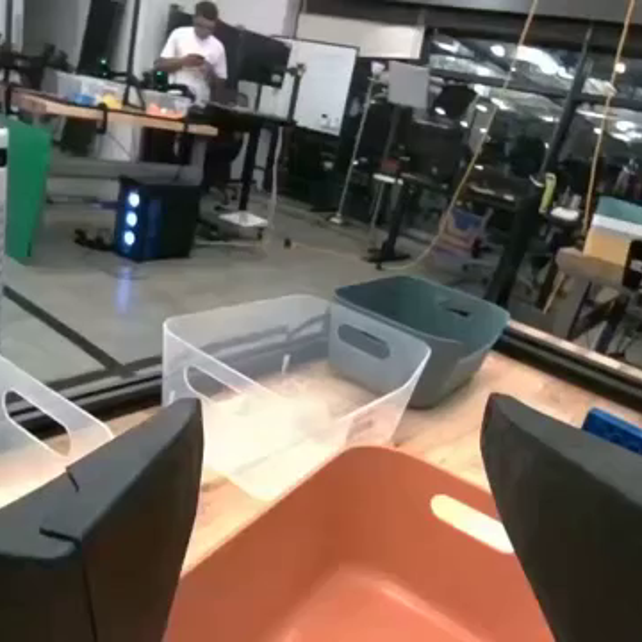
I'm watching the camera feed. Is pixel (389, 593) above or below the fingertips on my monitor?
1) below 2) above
1) below
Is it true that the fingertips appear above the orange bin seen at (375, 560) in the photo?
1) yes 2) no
1) yes
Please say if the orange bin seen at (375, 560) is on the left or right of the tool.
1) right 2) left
1) right
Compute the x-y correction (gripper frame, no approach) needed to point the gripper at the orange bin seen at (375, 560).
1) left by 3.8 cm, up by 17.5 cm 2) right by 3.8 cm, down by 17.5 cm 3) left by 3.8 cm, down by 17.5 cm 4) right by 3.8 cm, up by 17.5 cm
2) right by 3.8 cm, down by 17.5 cm
